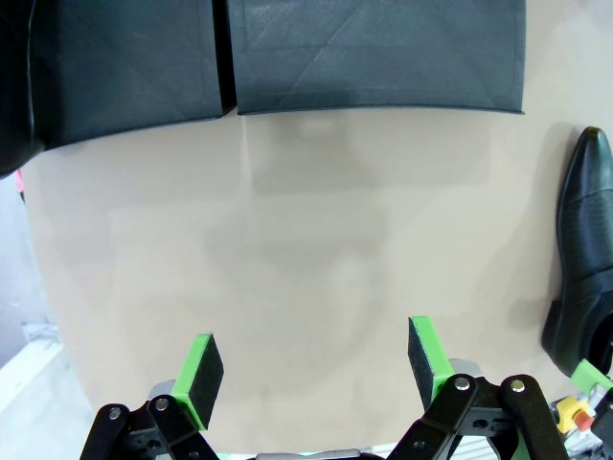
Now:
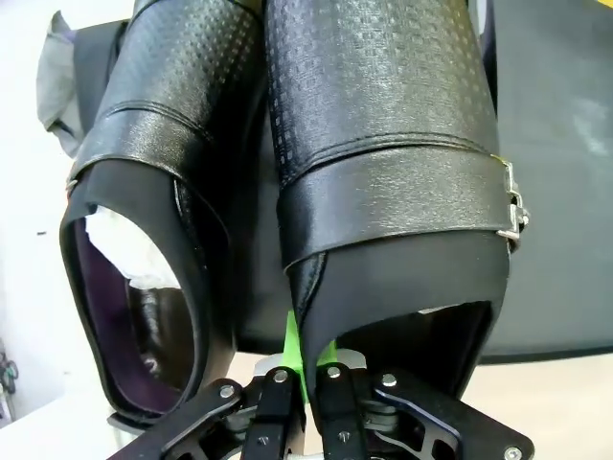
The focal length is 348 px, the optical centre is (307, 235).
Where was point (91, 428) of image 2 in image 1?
[52, 369]
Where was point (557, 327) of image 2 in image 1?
[345, 74]
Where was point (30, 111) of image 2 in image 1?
out of view
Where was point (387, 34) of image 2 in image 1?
out of view
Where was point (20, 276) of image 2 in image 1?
out of view
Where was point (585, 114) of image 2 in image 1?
out of view
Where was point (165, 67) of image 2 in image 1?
out of view
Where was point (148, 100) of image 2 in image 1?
out of view
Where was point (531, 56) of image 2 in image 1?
out of view
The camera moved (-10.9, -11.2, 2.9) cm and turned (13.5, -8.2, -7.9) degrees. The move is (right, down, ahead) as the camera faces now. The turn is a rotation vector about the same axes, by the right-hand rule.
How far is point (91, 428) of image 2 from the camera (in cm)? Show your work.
In image 1: (52, 369)
Lens distortion: too large to triangulate
Depth by eye ≈ 108.2 cm
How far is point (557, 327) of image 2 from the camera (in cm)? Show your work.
In image 1: (345, 74)
Lens distortion: too large to triangulate
Depth by eye ≈ 19.4 cm
